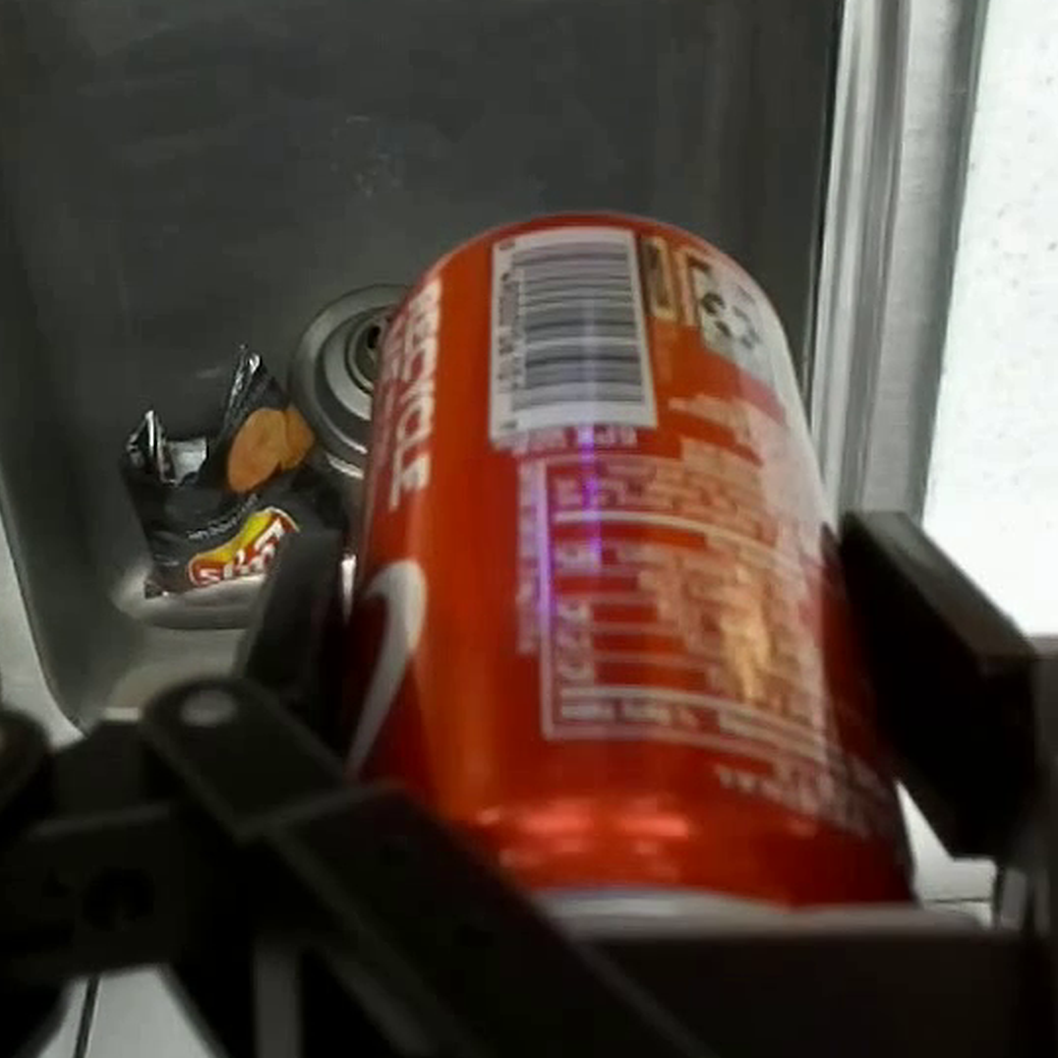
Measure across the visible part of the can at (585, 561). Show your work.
Real span: about 4.9 cm
Edges: (357, 566), (835, 557)
Apparent span = sqrt((835 - 357)^2 + (566 - 557)^2) = 478 px
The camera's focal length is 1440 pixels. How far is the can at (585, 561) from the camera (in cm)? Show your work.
Distance from the camera = focal length * real span / apparent span = 1440 * 4.9 / 478 = 14.8 cm
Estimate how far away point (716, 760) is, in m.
0.121
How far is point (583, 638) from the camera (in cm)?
12.9
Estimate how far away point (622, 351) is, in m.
0.155
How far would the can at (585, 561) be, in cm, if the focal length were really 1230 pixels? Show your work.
Distance from the camera = focal length * real span / apparent span = 1230 * 4.9 / 478 = 12.6 cm
